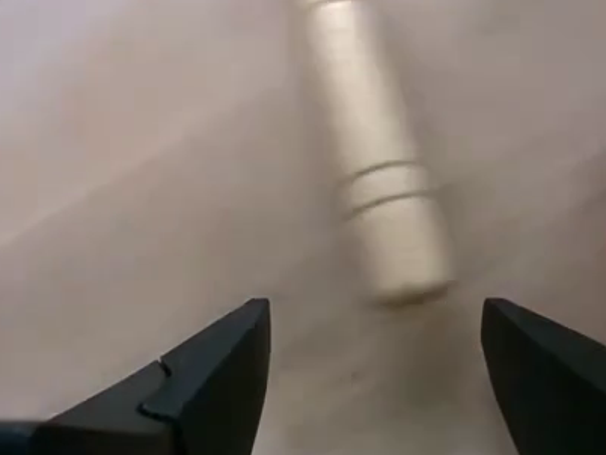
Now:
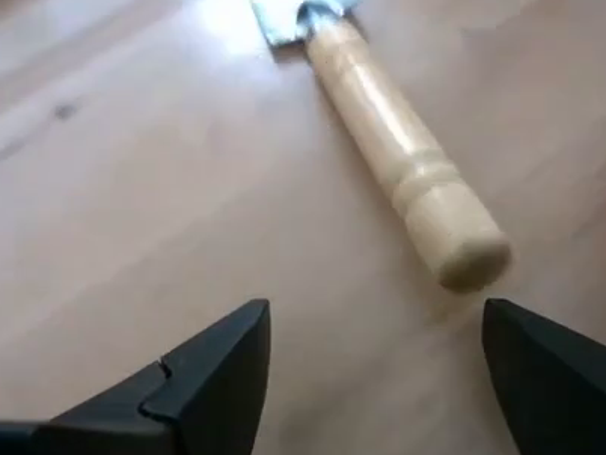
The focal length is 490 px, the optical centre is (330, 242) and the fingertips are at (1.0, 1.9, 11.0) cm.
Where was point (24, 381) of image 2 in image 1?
[6, 303]
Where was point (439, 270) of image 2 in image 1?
[378, 297]
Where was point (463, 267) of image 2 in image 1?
[402, 300]
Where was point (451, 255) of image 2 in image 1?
[390, 290]
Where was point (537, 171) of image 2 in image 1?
[529, 149]
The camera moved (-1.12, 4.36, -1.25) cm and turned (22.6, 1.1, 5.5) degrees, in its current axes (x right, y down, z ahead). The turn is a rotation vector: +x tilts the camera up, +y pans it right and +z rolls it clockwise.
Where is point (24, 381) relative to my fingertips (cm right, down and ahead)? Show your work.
In image 1: (6, 303)
Lens distortion: small
With the camera's turn undone = (6, 303) rotated by (-22.6, -1.1, -5.5) degrees = (-42, 564)
Disparity in y = 564 − 381 = 183 px
Pixels from centre = 564 − 242 = 322 px
Depth = (focal length × move down − pixels from centre × move ahead) / disparity = (490 × 4.36 − 322 × (-1.25)) / 183 = (2136.4 − (-402.5)) / 183 = 2538.9 / 183 = 13.9 cm
Right of the camera = (x − centre x) × depth / focal length = (24 − 330) × 13.9 / 490 = -8.7 cm
Down from the camera = (y − centre y) × depth / focal length = (381 − 242) × 13.9 / 490 = 3.9 cm
Offset = (right, down, depth) − fingertips = (-8.7, 3.9, 13.9) − (1.0, 1.9, 11.0) = (-9.7, 2.0, 2.9) cm
Between the fingers? no
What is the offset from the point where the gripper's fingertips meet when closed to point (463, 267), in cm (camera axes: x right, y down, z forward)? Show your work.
In image 1: (402, 300)
Lens distortion: small
With the camera's turn undone = (402, 300) rotated by (-22.6, -1.1, -5.5) degrees = (418, 508)
Disparity in y = 508 − 267 = 241 px
Pixels from centre = 508 − 242 = 266 px
Depth = (focal length × move down − pixels from centre × move ahead) / disparity = (490 × 4.36 − 266 × (-1.25)) / 241 = (2136.4 − (-332.5)) / 241 = 2468.9 / 241 = 10.2 cm
Right of the camera = (x − centre x) × depth / focal length = (463 − 330) × 10.2 / 490 = 2.8 cm
Down from the camera = (y − centre y) × depth / focal length = (267 − 242) × 10.2 / 490 = 0.5 cm
Offset = (right, down, depth) − fingertips = (2.8, 0.5, 10.2) − (1.0, 1.9, 11.0) = (1.8, -1.4, -0.8) cm
Between the fingers? maybe
